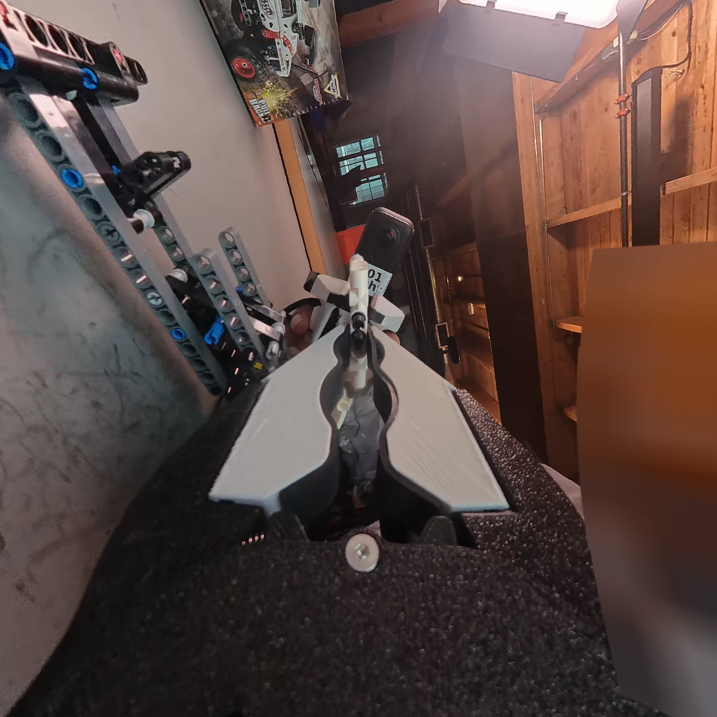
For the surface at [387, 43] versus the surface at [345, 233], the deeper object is the surface at [387, 43].
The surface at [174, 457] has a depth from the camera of 73 millimeters.
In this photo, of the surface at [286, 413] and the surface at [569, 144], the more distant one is the surface at [569, 144].
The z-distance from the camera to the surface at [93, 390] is 106 millimeters.
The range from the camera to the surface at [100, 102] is 107 millimeters.
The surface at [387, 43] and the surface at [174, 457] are 5211 millimeters apart.
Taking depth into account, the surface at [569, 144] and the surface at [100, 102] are 4676 millimeters apart.
